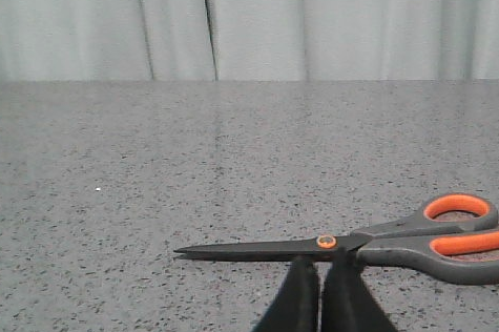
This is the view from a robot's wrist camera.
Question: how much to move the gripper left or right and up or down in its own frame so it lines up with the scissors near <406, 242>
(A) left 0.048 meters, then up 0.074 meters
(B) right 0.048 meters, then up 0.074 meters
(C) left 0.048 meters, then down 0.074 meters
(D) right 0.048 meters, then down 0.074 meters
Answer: D

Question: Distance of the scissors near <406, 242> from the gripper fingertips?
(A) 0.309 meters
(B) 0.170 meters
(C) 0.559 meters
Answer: B

